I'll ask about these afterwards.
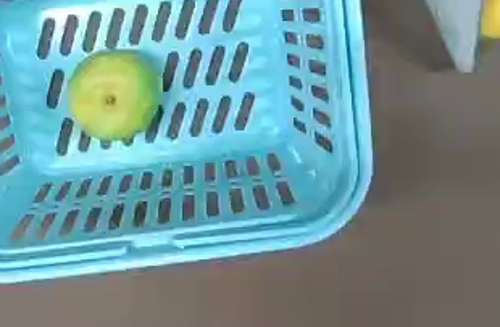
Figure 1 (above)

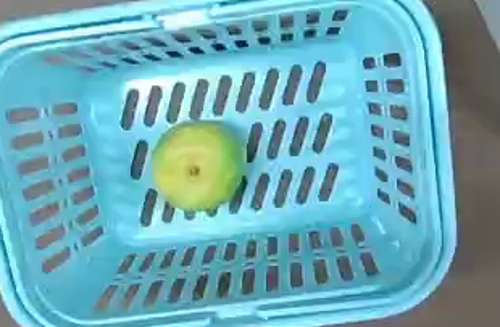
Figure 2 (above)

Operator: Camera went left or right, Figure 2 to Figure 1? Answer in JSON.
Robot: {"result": "right"}
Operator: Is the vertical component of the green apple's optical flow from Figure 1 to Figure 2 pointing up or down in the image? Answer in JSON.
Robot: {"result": "down"}
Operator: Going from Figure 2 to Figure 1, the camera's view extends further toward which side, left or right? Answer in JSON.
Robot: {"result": "right"}
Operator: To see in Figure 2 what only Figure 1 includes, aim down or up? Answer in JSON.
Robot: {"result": "down"}
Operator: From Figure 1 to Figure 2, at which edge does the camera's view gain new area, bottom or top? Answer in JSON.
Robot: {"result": "top"}
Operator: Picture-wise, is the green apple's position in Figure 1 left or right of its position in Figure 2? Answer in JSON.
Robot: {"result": "left"}
